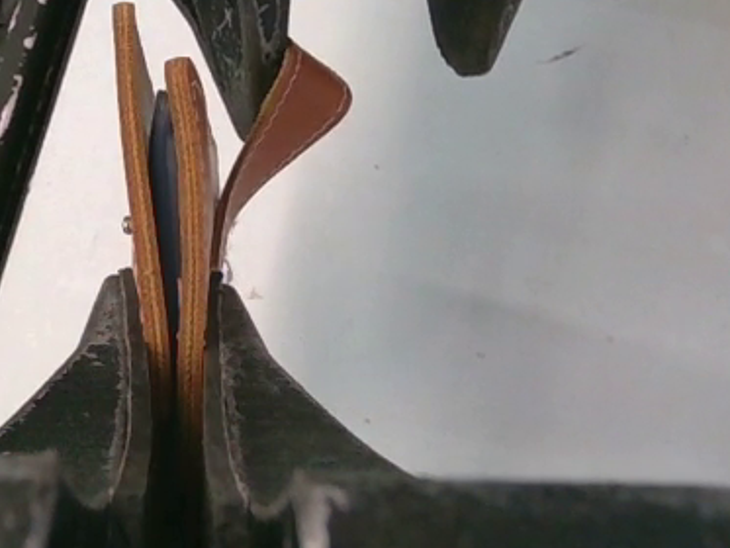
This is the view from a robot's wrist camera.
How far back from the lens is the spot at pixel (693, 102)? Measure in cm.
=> 30.5 cm
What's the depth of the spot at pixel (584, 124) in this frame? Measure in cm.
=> 30.1 cm
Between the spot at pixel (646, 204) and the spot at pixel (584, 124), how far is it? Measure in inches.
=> 1.3 in
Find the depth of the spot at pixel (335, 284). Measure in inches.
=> 11.4 in
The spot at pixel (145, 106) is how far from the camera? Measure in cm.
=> 11.1 cm
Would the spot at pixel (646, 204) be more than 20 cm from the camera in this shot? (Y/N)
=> Y
